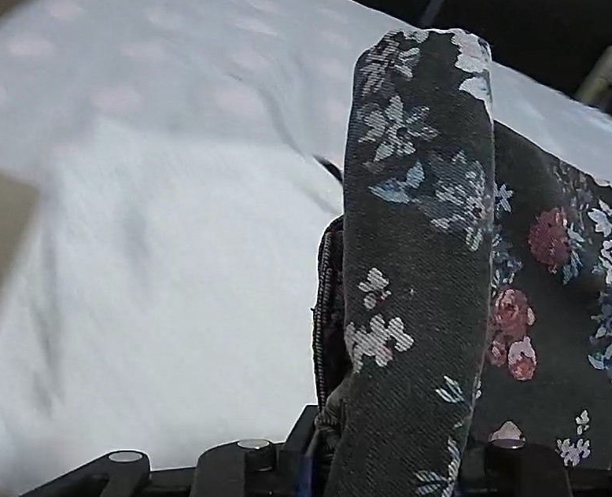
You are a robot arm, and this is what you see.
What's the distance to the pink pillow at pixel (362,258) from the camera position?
I can't spot any pink pillow.
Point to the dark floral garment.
(418,256)
